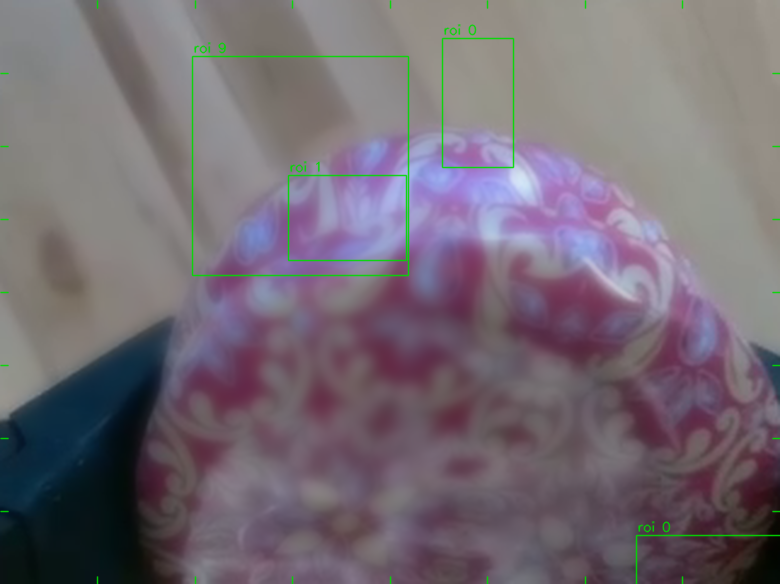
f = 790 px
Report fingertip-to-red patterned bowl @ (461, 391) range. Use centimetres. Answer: approximately 4.1 cm
